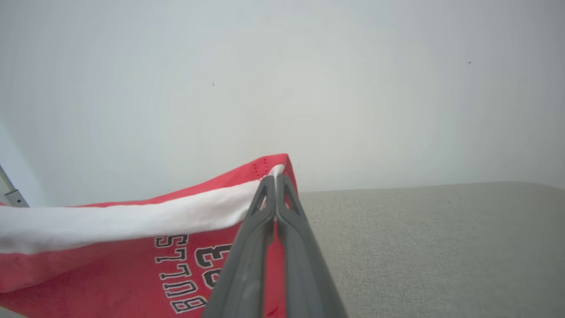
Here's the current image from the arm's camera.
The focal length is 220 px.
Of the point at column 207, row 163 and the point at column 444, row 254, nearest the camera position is the point at column 444, row 254.
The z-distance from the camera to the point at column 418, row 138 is 535 mm.
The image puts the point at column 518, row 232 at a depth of 265 mm.
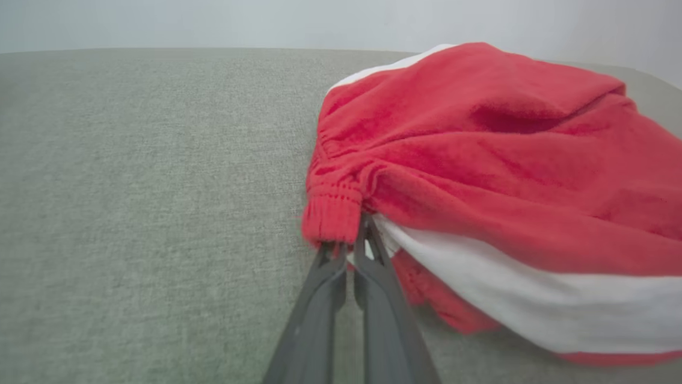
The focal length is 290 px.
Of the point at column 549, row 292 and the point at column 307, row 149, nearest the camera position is the point at column 549, row 292.
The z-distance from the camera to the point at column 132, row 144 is 177 mm.
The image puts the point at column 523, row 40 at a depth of 607 mm.
